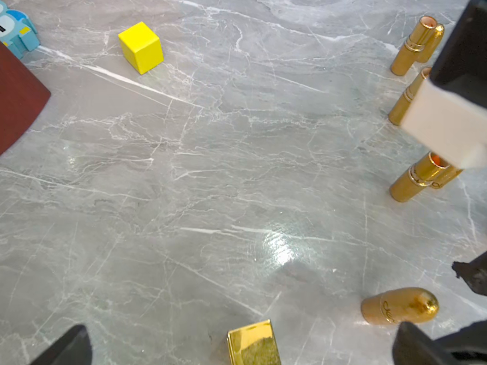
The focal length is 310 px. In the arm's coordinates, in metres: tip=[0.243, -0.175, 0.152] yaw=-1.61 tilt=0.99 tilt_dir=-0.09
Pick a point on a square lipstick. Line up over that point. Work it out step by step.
Square lipstick: pixel (254, 352)
Going straight down, the gripper lands at: (234, 344)
Offset right in the picture ≈ 0.010 m
Offset up in the picture ≈ -0.004 m
Picture right, in the arm's axes = (cos(yaw), sin(yaw)) = (cos(-1.61), sin(-1.61)) = (-0.039, -0.999)
Picture up, in the arm's axes = (-sin(yaw), cos(yaw)) = (0.999, -0.039)
Move = offset right · picture right + offset up · picture up = 0.010 · (-0.039, -0.999) + (-0.004) · (0.999, -0.039) = (-0.004, -0.010) m
Goal = tip + move = (0.243, -0.175) + (-0.004, -0.010) = (0.239, -0.185) m
Length of the move = √((-0.004)² + (-0.010)²) = 0.011 m
Already lined up (within 0.02 m)? 0.011 < 0.02, so yes
